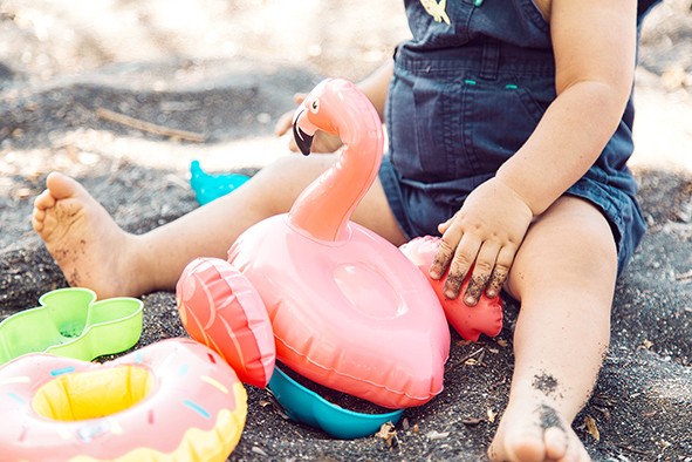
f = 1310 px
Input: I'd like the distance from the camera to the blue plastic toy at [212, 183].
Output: Approximately 141.5 centimeters.
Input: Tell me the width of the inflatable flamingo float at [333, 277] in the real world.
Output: Approximately 19.2 centimeters.
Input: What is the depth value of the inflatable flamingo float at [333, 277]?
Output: Approximately 106.3 centimeters.
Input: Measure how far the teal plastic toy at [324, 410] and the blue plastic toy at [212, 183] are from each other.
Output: Approximately 44.8 centimeters.
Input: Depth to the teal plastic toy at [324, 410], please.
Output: Approximately 103.1 centimeters.
